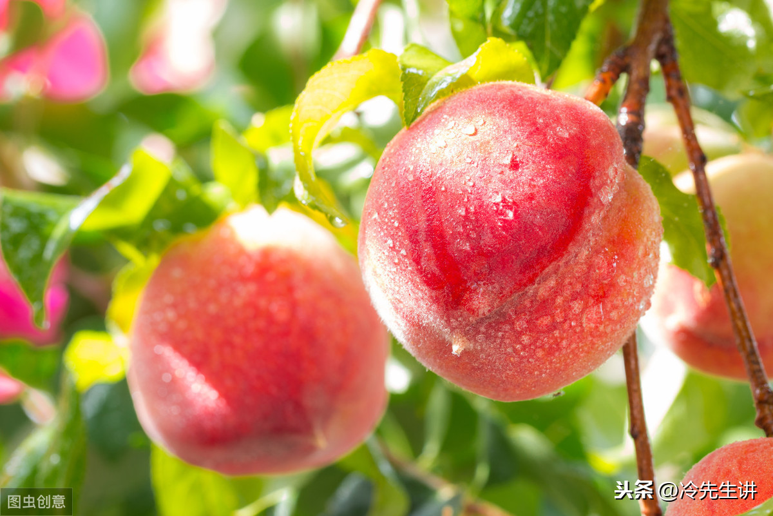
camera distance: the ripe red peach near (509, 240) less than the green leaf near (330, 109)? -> yes
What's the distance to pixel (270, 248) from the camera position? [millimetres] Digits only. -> 371
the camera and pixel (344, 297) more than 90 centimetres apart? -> no
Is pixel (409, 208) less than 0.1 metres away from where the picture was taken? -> no
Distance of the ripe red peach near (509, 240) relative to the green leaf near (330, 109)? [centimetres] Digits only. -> 6.7
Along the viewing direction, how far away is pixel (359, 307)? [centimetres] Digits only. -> 37.0
